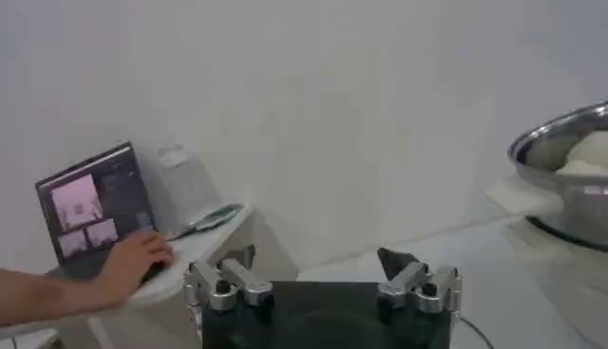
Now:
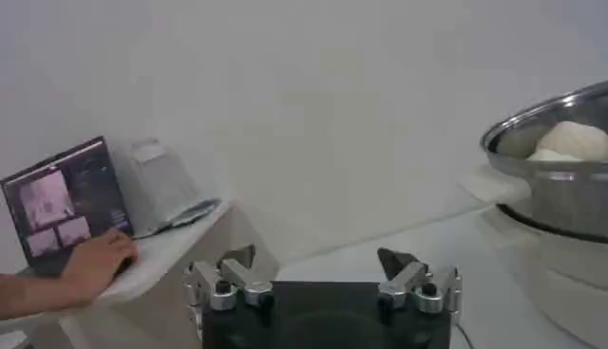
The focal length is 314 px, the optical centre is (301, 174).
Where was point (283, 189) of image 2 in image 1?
[304, 195]
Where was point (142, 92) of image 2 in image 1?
[168, 100]
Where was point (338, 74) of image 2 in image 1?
[360, 82]
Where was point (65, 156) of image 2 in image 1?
[94, 160]
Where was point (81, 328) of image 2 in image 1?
[106, 326]
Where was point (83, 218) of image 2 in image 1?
[111, 220]
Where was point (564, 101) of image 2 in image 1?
[597, 111]
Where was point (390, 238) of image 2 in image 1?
[412, 245]
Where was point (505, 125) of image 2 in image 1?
[534, 135]
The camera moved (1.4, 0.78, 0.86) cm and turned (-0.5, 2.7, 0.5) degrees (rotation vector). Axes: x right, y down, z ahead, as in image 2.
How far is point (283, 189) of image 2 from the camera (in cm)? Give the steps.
In image 1: (304, 195)
Lens distortion: small
Corrected for the turn = (304, 195) rotated by (0.5, -2.7, -0.5) degrees = (289, 192)
Parallax in x = 289 - 283 = 6 px, too small to triangulate
Depth by eye ≈ 73.5 cm
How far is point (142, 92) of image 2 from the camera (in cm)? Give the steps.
In image 1: (168, 100)
Lens distortion: small
Corrected for the turn = (168, 100) rotated by (0.5, -2.7, -0.5) degrees = (149, 97)
Parallax in x = 149 - 142 = 7 px, too small to triangulate
Depth by eye ≈ 72.6 cm
